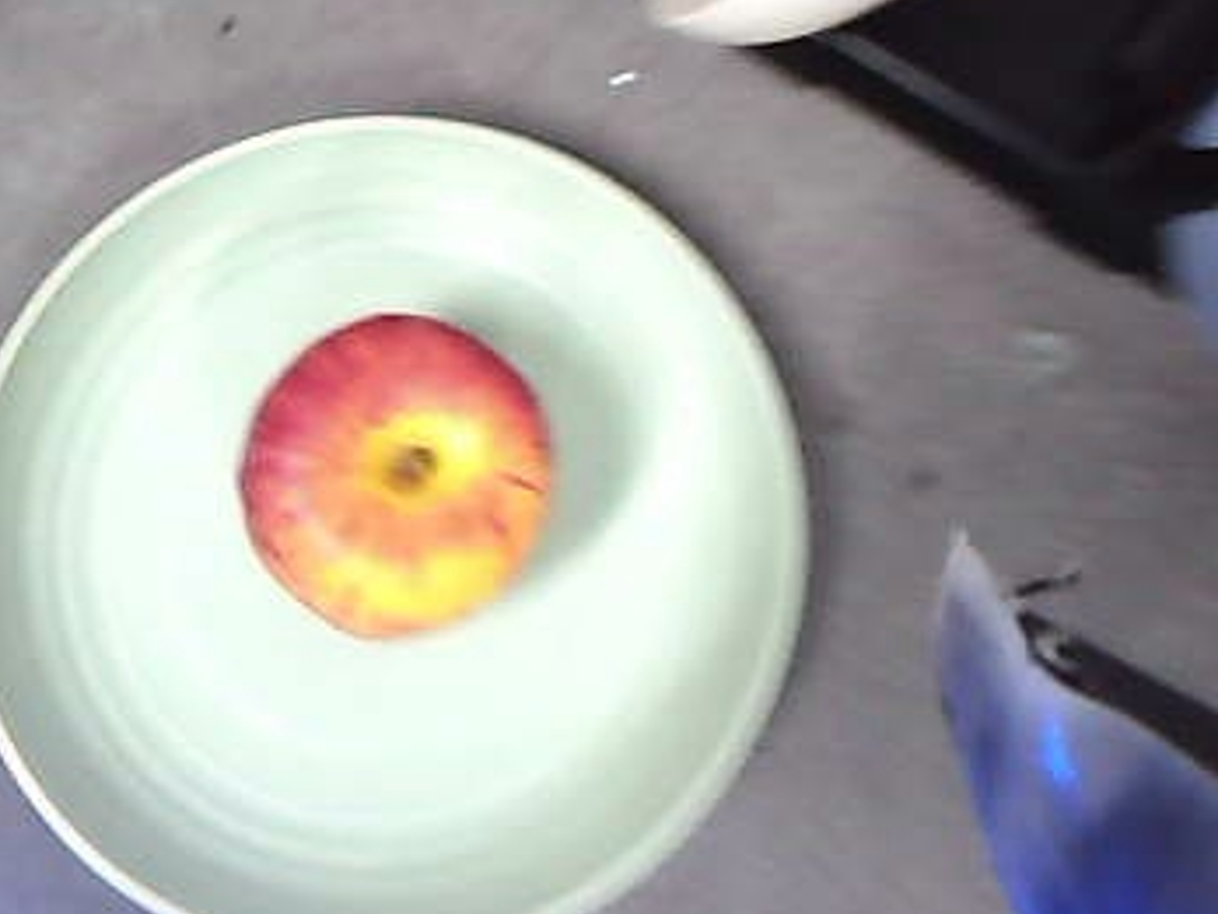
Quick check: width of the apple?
6.6 centimeters.

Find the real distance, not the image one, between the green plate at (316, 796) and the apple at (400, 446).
10.0 centimeters.

